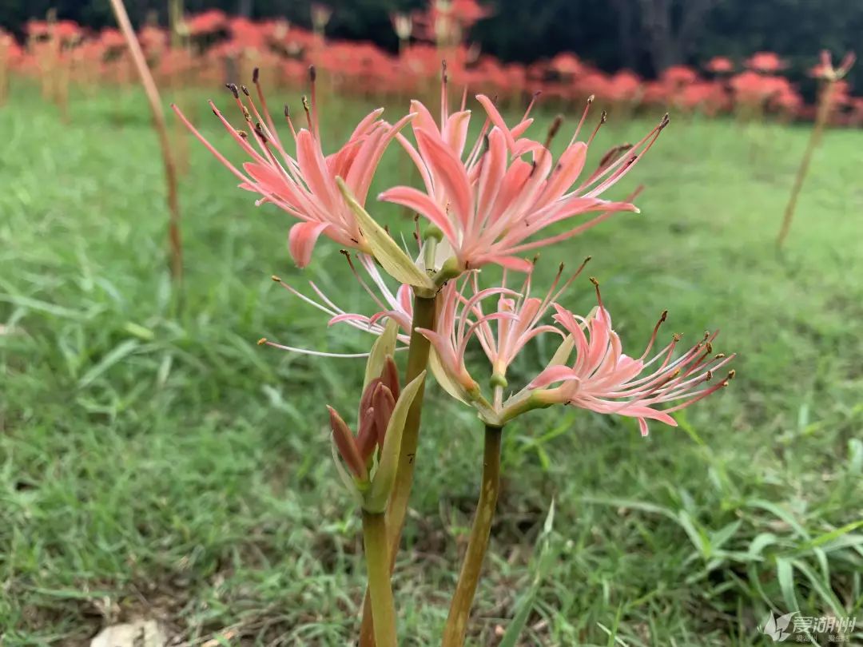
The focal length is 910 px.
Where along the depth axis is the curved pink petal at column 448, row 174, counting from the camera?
25.6 centimetres.
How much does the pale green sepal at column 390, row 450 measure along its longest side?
4.5 centimetres.
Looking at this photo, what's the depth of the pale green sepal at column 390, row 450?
27.3 centimetres.
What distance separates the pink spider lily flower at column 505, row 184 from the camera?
26.1 centimetres.
